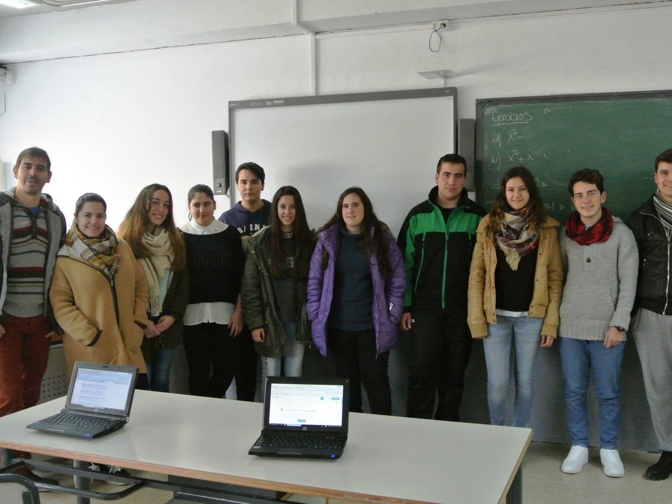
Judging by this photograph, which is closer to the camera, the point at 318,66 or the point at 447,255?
the point at 447,255

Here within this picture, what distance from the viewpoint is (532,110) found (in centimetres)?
368

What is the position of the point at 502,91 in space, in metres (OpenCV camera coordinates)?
(1.03, -1.00, 3.78)

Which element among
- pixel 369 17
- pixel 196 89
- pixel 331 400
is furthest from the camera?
pixel 196 89

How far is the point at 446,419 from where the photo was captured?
11.7ft

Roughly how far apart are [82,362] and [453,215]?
2113 mm

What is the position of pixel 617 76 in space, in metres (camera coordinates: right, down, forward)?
(1.66, -1.03, 3.56)

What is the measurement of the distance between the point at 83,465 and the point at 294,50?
3.03 metres

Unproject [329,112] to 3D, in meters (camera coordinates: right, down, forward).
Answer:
(-0.04, -0.95, 4.15)

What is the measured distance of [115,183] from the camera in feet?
16.1

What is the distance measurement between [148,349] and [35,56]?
299 cm

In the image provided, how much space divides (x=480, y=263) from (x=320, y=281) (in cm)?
89

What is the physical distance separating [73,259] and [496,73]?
2.68 meters

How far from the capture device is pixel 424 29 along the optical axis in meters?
3.93

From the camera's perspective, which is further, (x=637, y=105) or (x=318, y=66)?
(x=318, y=66)

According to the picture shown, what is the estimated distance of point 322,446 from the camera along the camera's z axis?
188 cm

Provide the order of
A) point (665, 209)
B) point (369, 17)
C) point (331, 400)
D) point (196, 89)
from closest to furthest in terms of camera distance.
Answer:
1. point (331, 400)
2. point (665, 209)
3. point (369, 17)
4. point (196, 89)

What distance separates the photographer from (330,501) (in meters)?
2.89

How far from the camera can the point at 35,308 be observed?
10.2 feet

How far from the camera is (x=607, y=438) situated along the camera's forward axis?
328 cm

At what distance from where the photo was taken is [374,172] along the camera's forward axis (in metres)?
4.06

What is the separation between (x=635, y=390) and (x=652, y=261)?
0.87 metres
